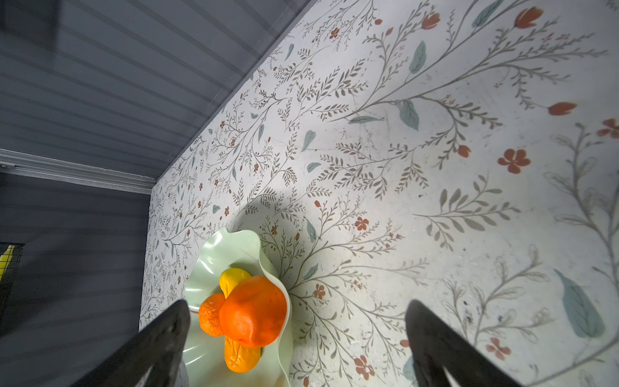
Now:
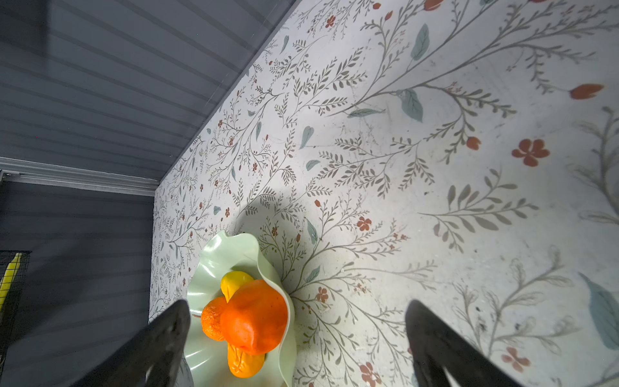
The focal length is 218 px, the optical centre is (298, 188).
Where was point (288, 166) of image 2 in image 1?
[289, 168]
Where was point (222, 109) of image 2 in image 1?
[225, 111]
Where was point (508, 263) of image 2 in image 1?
[493, 261]
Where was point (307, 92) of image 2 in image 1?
[310, 98]
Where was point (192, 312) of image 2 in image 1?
[190, 309]
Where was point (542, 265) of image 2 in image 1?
[523, 262]
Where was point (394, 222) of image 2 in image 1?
[390, 222]
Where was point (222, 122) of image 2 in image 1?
[225, 123]
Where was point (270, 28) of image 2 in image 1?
[276, 36]
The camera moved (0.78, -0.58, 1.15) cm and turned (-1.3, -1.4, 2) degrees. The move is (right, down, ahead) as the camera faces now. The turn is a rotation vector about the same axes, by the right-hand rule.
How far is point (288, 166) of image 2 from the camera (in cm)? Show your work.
Same point in image 1: (289, 168)
Lens distortion: small
Corrected for the turn = (289, 168) rotated by (1.3, 1.4, -2) degrees = (294, 163)
Parallax in x = 294 − 288 = 6 px, too small to triangulate
Estimated depth ≈ 30.7 cm
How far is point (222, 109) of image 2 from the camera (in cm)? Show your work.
Same point in image 1: (225, 111)
Lens distortion: small
Corrected for the turn = (225, 111) rotated by (1.3, 1.4, -2) degrees = (228, 109)
Parallax in x = 228 − 222 = 6 px, too small to triangulate
Estimated depth ≈ 47.9 cm
